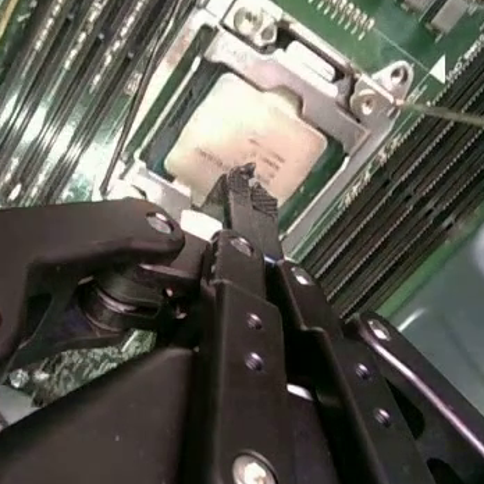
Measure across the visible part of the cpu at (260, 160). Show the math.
Real span ≈ 4.2 cm
Edges: (195, 112), (297, 188)
Apparent span = √((297 - 195)² + (188 - 112)²) = 127 px
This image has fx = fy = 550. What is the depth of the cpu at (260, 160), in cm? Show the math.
Distance from the camera = focal length · real span / apparent span = 550 · 4.2 / 127 = 18.2 cm
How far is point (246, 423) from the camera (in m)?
0.073
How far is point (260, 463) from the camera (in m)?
0.068
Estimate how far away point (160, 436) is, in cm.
7.3
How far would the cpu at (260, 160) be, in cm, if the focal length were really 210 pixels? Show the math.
Distance from the camera = focal length · real span / apparent span = 210 · 4.2 / 127 = 6.9 cm
